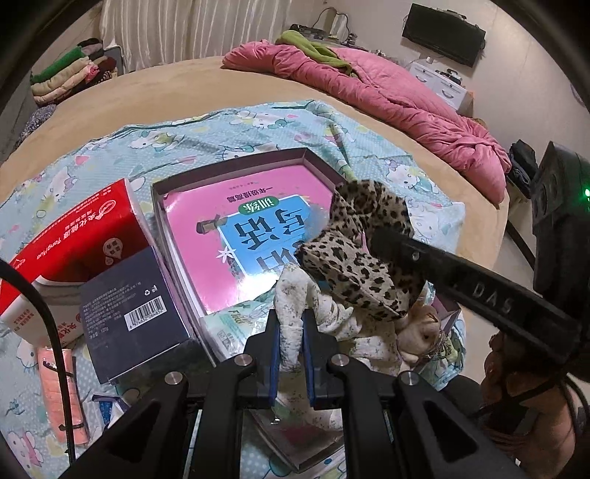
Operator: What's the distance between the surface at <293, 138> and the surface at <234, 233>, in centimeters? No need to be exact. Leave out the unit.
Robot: 26
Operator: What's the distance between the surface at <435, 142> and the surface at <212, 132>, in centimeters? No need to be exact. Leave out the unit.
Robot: 60
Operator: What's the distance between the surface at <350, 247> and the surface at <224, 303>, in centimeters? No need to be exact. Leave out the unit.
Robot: 11
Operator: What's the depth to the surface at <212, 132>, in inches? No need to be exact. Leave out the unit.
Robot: 14
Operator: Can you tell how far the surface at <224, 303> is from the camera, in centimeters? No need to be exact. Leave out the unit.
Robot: 18
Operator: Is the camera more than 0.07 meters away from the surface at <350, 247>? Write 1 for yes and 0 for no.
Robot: 1
